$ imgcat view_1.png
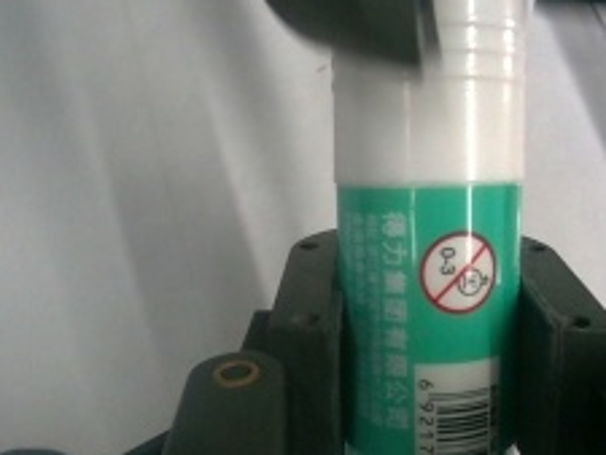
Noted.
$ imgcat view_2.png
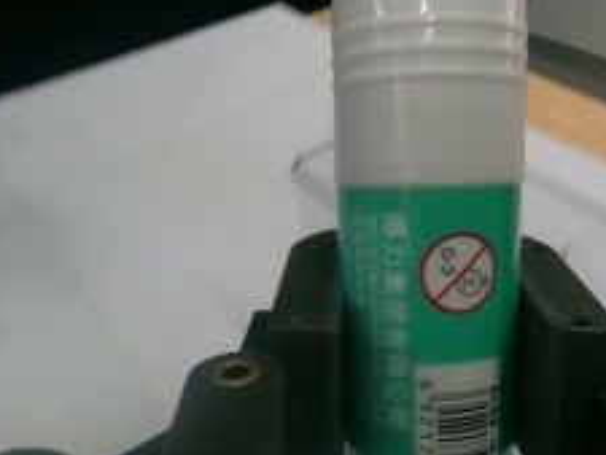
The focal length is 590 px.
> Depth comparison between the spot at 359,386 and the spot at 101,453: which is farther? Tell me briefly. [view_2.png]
Looks like the spot at 101,453.
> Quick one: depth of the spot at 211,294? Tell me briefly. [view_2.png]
Its depth is about 12.4 inches.
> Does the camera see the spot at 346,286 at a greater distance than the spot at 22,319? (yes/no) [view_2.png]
no
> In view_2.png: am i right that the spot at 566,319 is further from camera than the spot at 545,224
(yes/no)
no
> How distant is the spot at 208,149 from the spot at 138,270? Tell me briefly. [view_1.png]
About 1.4 inches apart.
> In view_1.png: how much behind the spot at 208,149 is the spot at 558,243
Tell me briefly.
It's 0.9 inches farther away.
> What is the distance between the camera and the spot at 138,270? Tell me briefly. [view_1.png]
Estimated at 5.4 inches.
